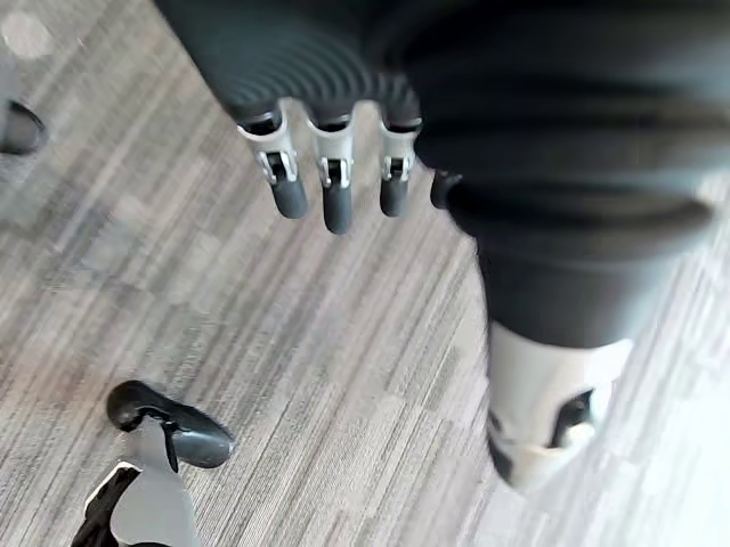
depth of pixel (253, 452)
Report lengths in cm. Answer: 60
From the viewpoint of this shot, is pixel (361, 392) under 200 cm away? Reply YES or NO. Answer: YES.
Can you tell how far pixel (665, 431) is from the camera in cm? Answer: 110
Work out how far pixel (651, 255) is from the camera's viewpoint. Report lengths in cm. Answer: 6
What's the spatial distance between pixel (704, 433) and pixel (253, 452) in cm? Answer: 151
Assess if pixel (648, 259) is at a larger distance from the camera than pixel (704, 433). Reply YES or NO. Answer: NO.
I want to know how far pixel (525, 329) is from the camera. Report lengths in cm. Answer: 9
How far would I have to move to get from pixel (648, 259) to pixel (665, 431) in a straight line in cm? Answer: 143
